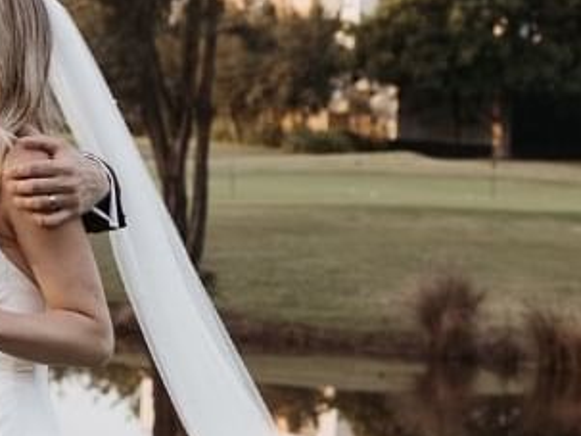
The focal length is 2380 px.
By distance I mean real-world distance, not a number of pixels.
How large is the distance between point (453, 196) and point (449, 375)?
61.4ft

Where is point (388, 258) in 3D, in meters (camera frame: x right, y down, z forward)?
(1.24, 0.51, 30.67)

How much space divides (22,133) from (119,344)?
19.6 meters

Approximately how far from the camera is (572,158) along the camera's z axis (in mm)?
58922

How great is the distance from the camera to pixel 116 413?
66.0 feet

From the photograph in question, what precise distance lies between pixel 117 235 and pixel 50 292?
54 centimetres

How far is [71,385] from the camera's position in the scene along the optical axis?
22.3 m

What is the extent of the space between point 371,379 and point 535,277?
7801 mm

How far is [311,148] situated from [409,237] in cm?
2345

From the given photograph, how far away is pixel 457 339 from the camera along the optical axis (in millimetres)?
24728

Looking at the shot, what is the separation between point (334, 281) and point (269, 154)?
26696mm

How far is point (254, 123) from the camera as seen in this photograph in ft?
189

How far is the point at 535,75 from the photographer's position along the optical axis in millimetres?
56986

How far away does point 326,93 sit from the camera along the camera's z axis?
58.1 metres

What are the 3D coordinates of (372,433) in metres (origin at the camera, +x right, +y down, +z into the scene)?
(0.66, 1.75, 19.55)

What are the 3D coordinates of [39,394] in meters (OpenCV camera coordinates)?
(-0.55, 0.39, 5.22)

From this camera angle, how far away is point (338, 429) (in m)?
19.6

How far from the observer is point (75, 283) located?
4.98 meters

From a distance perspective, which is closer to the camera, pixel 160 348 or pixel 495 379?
pixel 160 348
